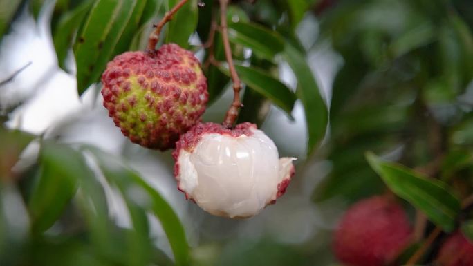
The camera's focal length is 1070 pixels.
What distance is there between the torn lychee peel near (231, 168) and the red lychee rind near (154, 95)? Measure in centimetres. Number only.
3.3
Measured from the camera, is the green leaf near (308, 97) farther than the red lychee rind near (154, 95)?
yep
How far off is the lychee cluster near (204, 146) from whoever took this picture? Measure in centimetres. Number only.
31.5
